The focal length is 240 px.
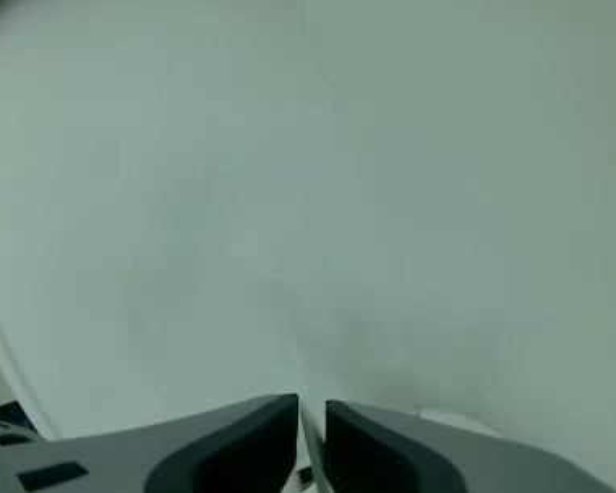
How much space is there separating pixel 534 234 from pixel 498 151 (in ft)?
0.39

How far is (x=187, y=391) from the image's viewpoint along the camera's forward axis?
2.037 feet

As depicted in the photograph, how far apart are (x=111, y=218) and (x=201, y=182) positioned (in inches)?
11.15

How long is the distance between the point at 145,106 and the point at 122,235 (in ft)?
1.27

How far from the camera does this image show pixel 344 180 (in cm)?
71.3

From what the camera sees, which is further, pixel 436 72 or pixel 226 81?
pixel 226 81

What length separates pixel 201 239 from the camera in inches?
25.34

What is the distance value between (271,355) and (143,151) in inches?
27.40

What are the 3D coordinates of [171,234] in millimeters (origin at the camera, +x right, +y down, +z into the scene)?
(-372, -40, 630)

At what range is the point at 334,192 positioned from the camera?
0.71 m

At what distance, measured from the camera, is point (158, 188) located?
0.63 meters

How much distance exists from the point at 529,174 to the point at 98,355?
1.06m

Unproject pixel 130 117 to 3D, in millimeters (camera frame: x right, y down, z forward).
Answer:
(-524, -396, 618)

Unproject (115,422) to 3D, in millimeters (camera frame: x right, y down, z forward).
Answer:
(-656, 556, 572)

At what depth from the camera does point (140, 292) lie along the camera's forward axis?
2.000ft

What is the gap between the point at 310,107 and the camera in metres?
0.70

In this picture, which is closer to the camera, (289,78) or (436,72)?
(436,72)

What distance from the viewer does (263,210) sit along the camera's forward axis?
674 mm

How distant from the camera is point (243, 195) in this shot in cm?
66.6

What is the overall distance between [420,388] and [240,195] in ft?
2.65
